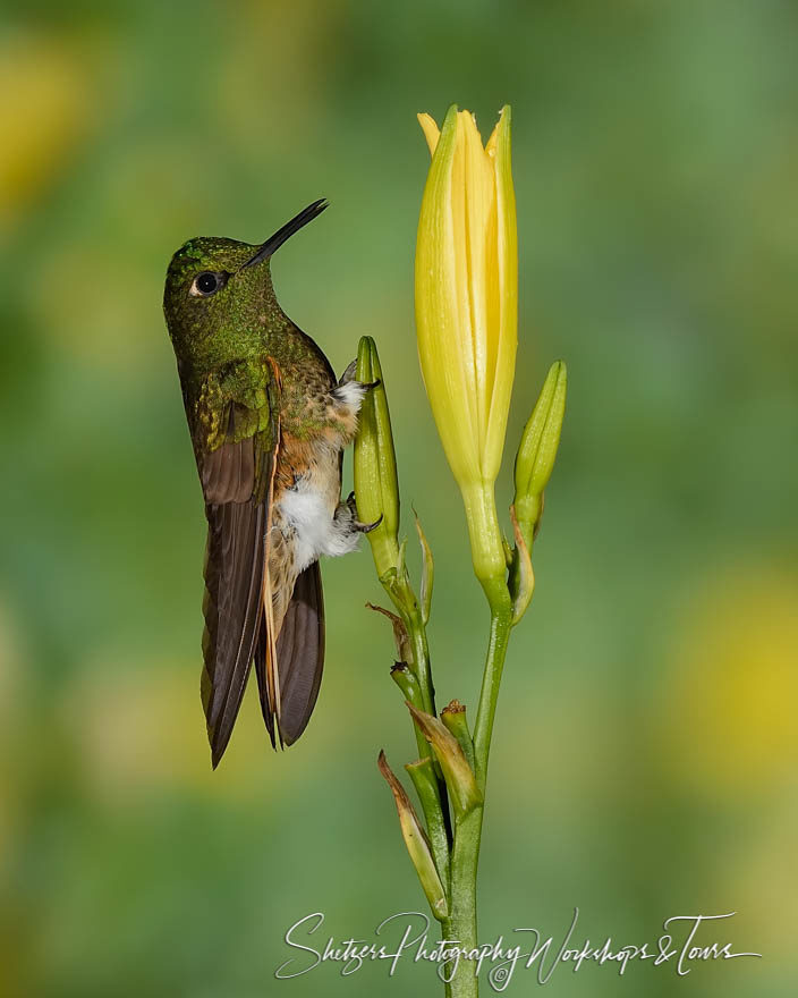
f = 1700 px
Determine the physical width of the hummingbird near column 259, row 475. Answer in inches. Roughly is fine. Just the number.
Answer:
1
Compared to 1.3 in, is the yellow lily bud near column 470, row 310 wider?
Answer:
no
Between the small green bud near column 375, row 463 and the yellow lily bud near column 470, row 310, who has larger size in reality?
Answer:
yellow lily bud
Estimate how far from the lens the small green bud near column 375, row 463 is. Answer in inches. Roughly is fine. Just the number.
Answer:
12
